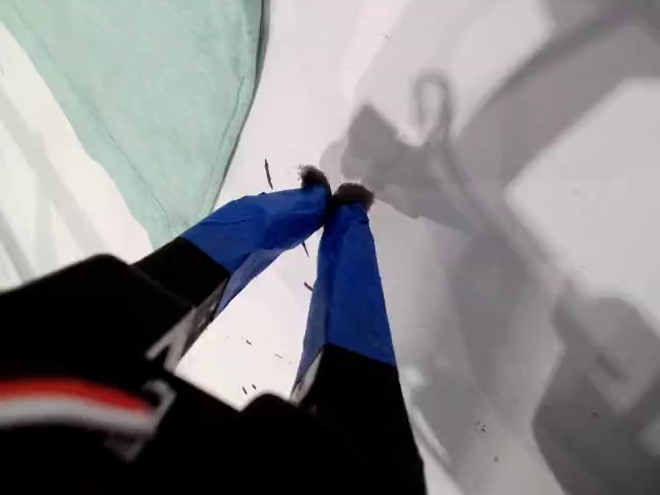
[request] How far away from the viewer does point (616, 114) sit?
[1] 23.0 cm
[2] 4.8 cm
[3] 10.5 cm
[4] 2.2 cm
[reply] [3] 10.5 cm
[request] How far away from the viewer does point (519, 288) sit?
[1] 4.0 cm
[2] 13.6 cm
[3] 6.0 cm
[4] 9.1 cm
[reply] [2] 13.6 cm
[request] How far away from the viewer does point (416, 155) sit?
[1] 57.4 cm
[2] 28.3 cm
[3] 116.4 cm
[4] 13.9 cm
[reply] [4] 13.9 cm
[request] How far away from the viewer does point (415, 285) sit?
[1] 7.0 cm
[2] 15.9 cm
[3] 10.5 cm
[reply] [2] 15.9 cm
